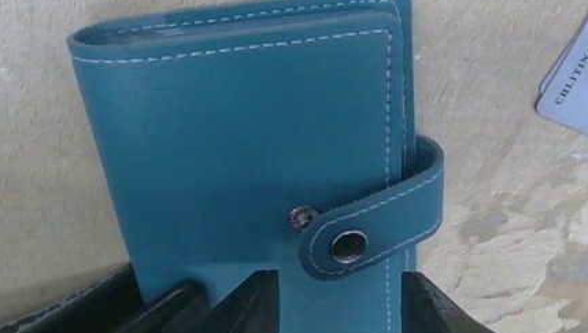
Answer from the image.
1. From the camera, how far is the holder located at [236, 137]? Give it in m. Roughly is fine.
0.14 metres
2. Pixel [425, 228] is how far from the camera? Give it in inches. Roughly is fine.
6 inches
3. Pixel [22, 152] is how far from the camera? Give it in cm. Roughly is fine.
16 centimetres
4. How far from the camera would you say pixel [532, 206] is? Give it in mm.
186 millimetres
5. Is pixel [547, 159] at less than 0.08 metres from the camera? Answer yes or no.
no
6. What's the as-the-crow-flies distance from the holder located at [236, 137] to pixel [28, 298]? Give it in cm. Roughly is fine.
9 centimetres
